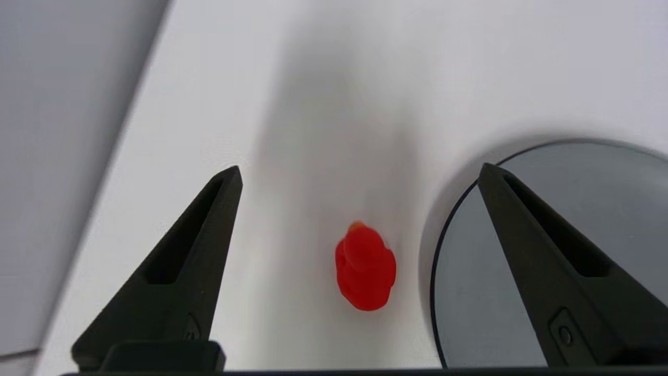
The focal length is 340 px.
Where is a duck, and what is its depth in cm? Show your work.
Position in the image: (366, 267)
Edge pixels: (365, 224), (365, 310)
Span in the image = 310 - 224 = 86 px
Actual span ≈ 5.7 cm
Distance from the camera = focal length × actual span / span in the image = 340 × 5.7 / 86 = 22.5 cm
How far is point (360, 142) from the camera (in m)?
0.270
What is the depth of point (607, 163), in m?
0.239
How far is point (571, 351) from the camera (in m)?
0.078
